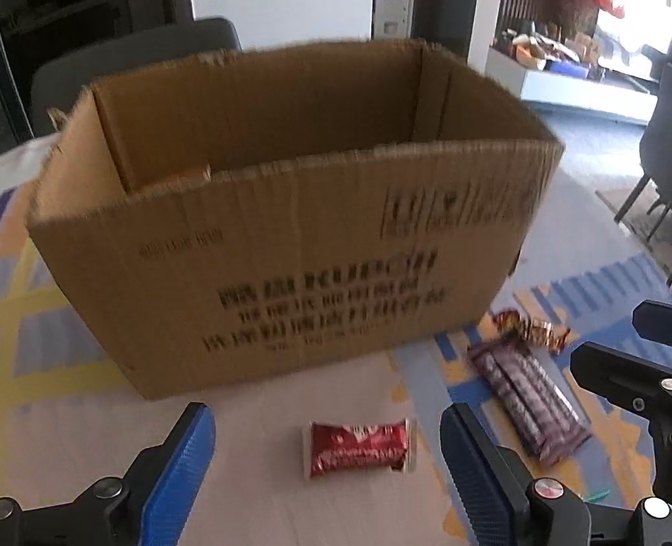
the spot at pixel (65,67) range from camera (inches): 19.0
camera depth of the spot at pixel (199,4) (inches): 39.2
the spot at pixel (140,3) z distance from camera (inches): 42.5
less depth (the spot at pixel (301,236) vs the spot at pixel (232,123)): spot at pixel (301,236)
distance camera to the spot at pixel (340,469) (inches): 7.7
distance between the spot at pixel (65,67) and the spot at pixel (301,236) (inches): 24.7
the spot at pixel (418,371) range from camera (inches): 9.6
